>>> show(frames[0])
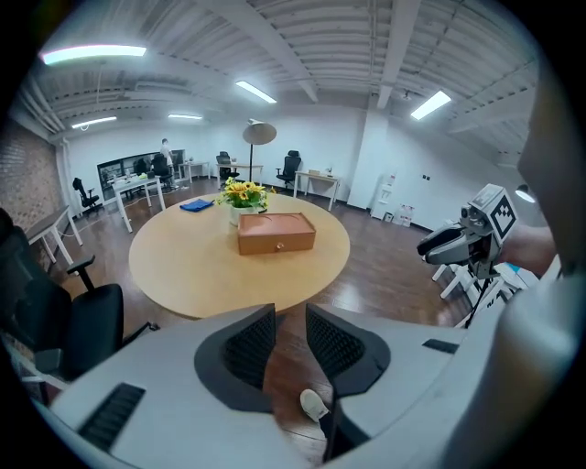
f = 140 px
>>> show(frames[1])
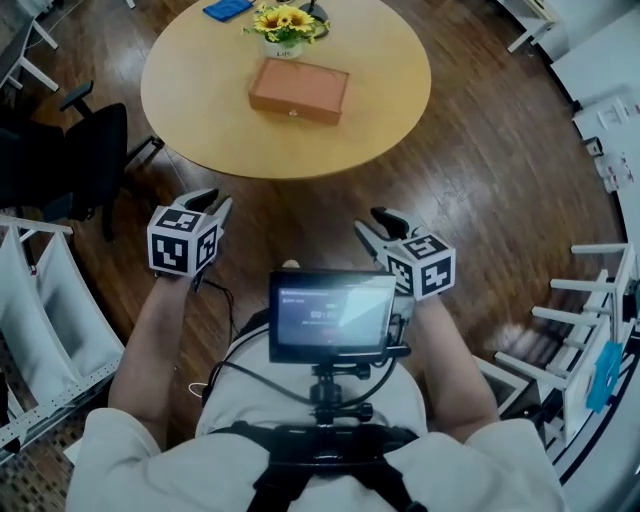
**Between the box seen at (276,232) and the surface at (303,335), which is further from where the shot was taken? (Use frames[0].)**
surface at (303,335)

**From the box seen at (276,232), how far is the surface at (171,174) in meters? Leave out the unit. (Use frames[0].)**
4.93

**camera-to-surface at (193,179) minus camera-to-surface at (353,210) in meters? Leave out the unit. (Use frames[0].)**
1.12

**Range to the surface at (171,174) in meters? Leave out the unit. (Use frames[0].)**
3.23

